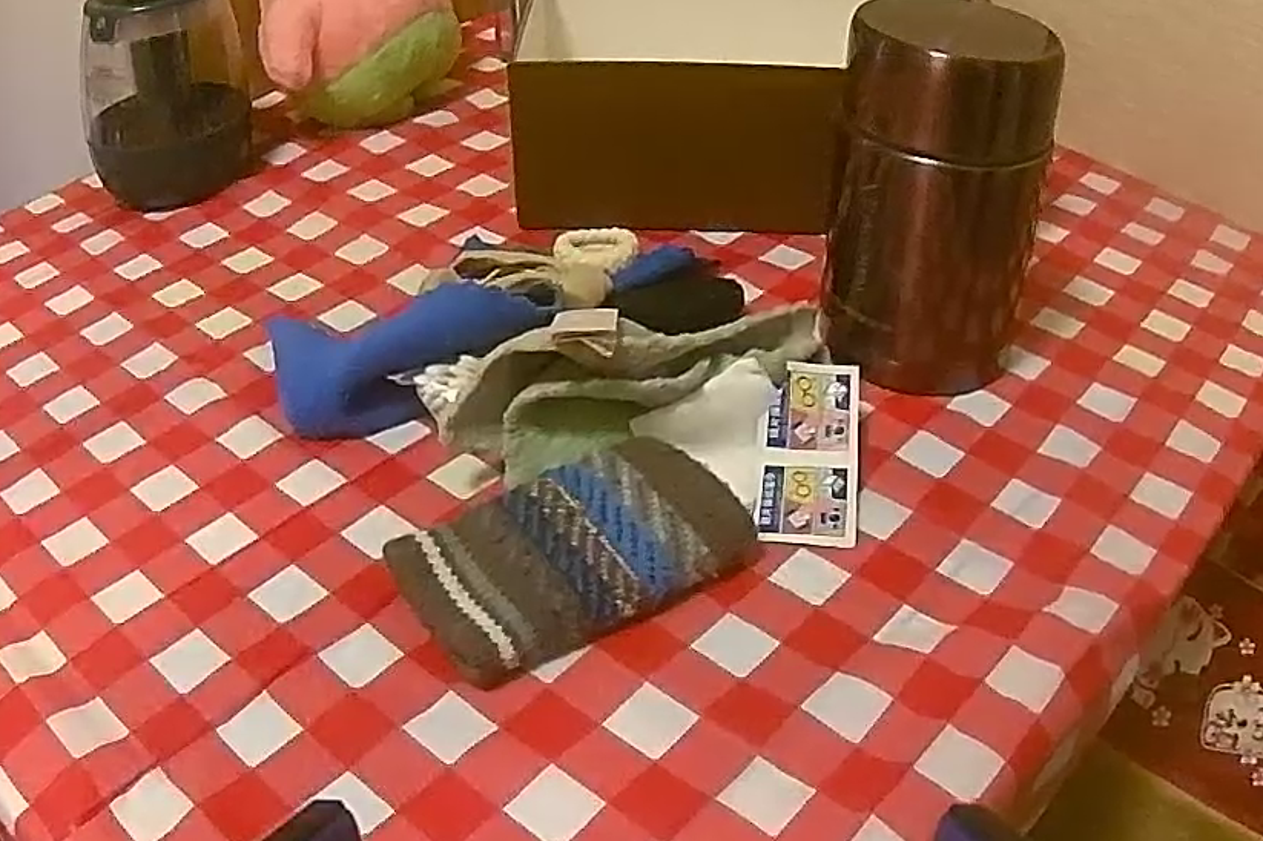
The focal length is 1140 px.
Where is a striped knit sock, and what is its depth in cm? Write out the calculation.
Location: (574, 562)
Endpoints: (422, 625), (720, 485)
Size in pixels = sqrt((720 - 422)^2 + (625 - 485)^2) = 329 px
True size ≈ 14.6 cm
Distance = focal length * true size / size in pixels = 1140 * 14.6 / 329 = 50.6 cm
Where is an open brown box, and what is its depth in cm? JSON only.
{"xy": [682, 117], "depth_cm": 66.6}
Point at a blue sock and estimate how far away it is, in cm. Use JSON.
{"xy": [375, 362], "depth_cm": 55.2}
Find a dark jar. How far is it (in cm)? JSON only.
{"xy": [163, 94], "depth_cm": 71.3}
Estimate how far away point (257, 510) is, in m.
0.528
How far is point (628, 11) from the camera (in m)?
0.846
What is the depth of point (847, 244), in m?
0.574
